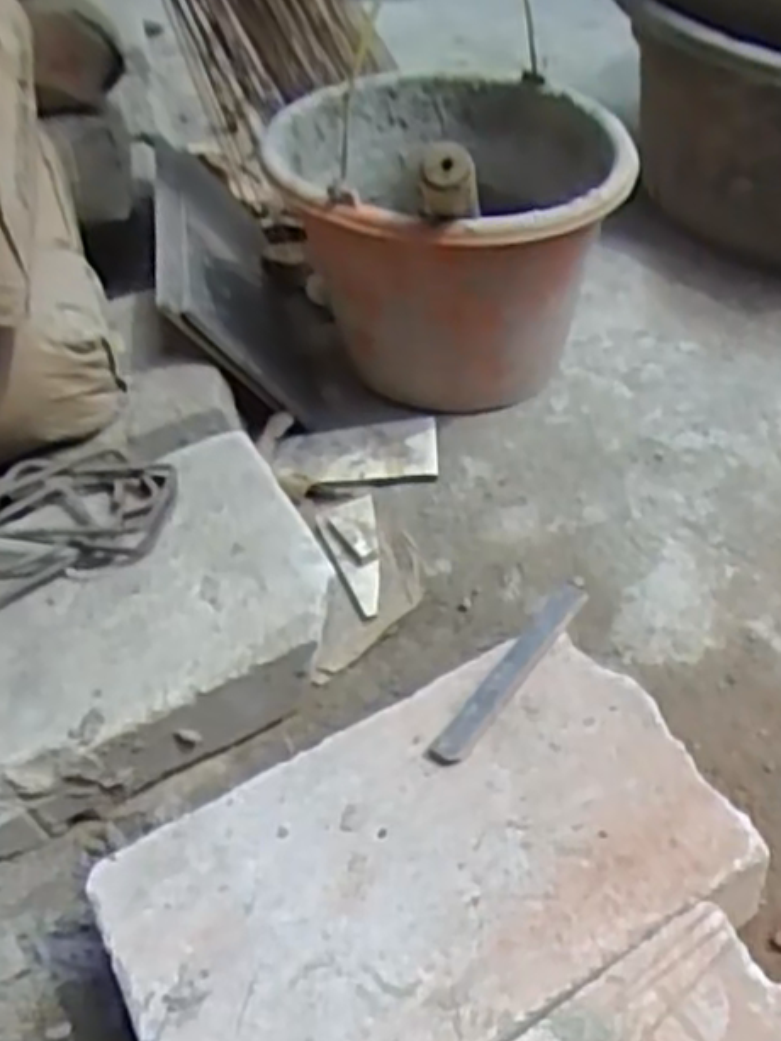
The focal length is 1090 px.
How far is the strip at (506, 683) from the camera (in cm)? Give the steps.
Edge pixels: (580, 581), (438, 764)
Physical size ≈ 13.7 cm
Size in the image = √((580 - 438)² + (764 - 581)²) = 232 px
Distance = focal length × physical size / size in the image = 1090 × 13.7 / 232 = 64.4 cm
